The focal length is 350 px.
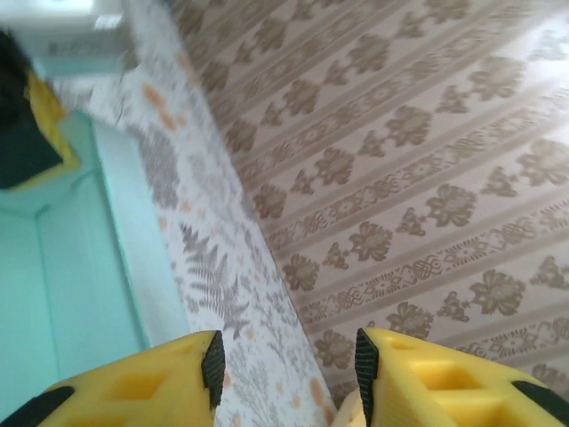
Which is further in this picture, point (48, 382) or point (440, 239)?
point (440, 239)

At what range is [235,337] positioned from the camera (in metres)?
0.419

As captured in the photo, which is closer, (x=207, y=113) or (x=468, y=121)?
(x=468, y=121)

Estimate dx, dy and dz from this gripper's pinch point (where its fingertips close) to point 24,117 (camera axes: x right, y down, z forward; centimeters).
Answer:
(-12.0, -7.9, 6.2)

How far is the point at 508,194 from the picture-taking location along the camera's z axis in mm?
496

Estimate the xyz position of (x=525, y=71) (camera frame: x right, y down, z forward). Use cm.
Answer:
(34.1, -20.2, 49.0)

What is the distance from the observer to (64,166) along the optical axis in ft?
0.617

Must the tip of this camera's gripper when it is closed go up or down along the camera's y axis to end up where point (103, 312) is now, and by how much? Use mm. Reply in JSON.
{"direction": "down", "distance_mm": 21}

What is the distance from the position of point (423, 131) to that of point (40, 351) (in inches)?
21.21

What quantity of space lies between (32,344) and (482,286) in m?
0.535

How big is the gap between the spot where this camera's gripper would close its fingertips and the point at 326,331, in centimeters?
53.8

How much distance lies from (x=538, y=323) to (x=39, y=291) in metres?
0.581

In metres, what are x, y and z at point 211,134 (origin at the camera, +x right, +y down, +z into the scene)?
(-0.133, -0.137, 0.608)

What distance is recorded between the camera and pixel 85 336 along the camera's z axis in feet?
0.660

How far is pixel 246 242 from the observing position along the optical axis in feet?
1.798

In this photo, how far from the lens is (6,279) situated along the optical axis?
0.205 meters

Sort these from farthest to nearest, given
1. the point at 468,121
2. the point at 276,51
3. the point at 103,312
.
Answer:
the point at 276,51 → the point at 468,121 → the point at 103,312

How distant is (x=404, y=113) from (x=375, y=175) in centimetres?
10.9

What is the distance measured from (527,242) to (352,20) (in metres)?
0.449

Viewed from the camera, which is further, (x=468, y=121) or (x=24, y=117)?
(x=468, y=121)

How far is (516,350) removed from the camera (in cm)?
49.0

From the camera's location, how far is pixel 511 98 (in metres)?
0.496

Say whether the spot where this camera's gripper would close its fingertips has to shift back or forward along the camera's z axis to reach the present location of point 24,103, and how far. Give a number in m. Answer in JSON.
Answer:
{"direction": "forward", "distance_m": 0.066}

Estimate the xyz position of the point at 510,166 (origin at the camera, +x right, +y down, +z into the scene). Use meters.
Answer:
(0.323, -0.067, 0.496)

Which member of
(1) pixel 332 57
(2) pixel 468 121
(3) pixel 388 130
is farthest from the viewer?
(1) pixel 332 57

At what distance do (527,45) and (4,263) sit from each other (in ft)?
2.117

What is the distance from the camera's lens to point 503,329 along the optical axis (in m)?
0.496
